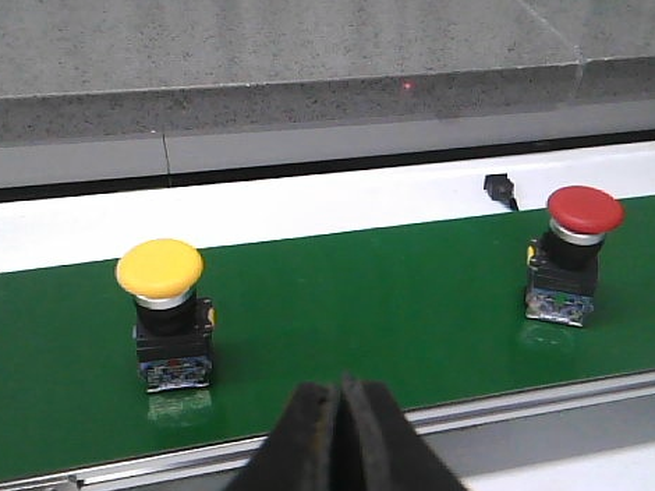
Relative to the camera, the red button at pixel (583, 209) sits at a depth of 0.363 m.
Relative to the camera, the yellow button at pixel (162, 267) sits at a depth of 0.310 m.
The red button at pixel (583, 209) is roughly 0.039 m across.
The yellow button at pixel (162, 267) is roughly 0.038 m across.
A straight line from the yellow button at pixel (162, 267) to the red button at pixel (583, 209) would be 0.218 m long.
